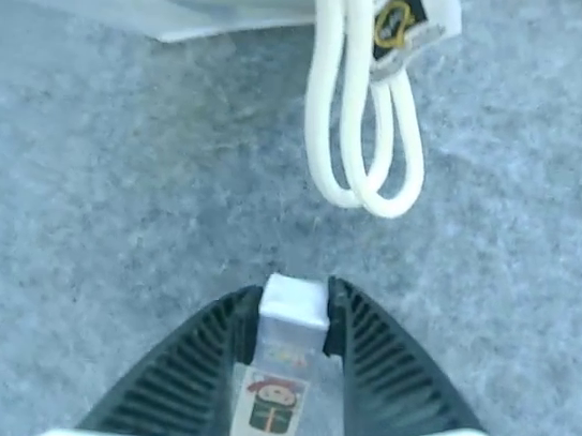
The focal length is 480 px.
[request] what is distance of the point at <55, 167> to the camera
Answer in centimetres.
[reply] ~25.5 cm
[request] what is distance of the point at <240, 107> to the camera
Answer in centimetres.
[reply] ~22.1 cm
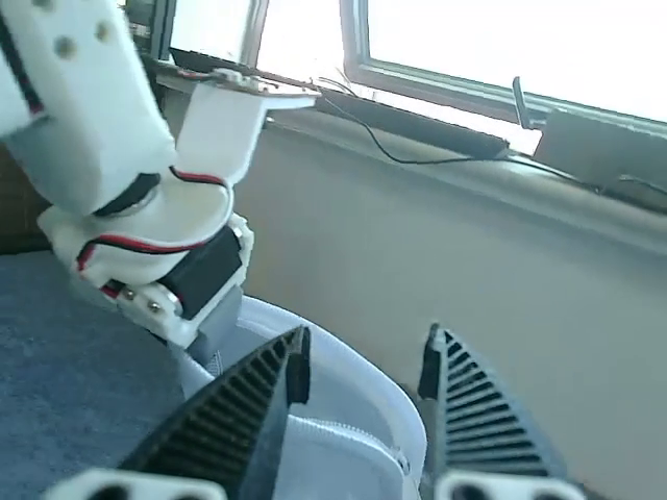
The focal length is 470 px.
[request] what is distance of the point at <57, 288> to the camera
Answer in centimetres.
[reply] ~58.4 cm
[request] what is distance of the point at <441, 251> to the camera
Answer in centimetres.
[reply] ~49.3 cm
